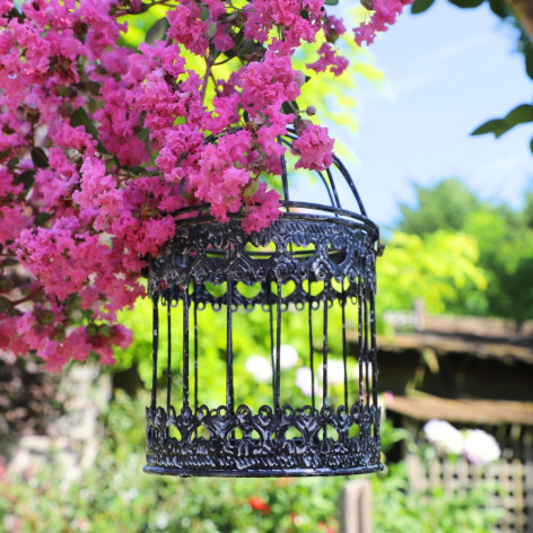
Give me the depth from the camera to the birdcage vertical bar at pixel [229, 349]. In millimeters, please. About 803 millimeters.
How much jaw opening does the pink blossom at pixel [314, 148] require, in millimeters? About 29 millimeters.
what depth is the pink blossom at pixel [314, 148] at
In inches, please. About 29.4 inches.
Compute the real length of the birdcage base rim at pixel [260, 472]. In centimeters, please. About 15.9 centimeters.
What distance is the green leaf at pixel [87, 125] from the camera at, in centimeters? About 83.9 centimeters.
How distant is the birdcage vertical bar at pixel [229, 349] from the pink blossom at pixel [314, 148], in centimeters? About 15.3 centimeters.
